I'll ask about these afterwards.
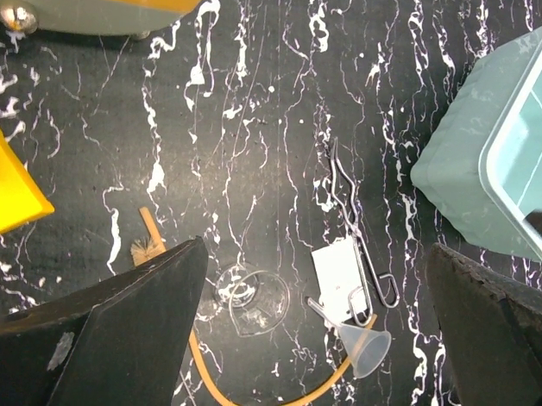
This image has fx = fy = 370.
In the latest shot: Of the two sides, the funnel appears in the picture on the right.
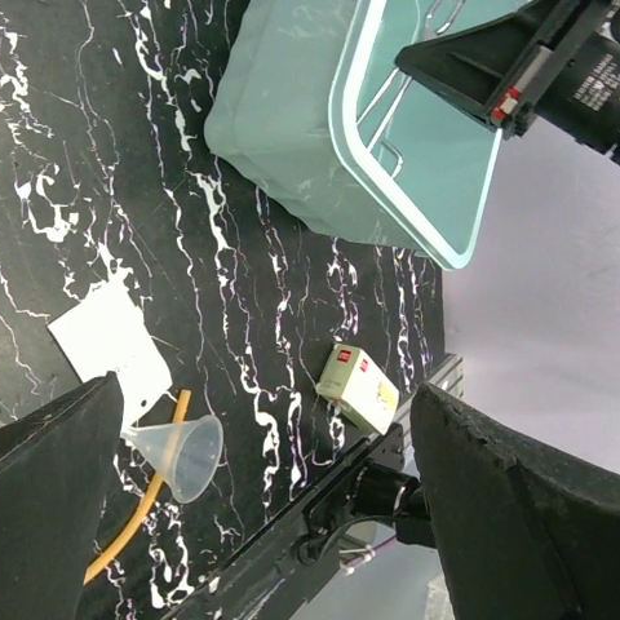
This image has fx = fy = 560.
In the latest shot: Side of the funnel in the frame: left.
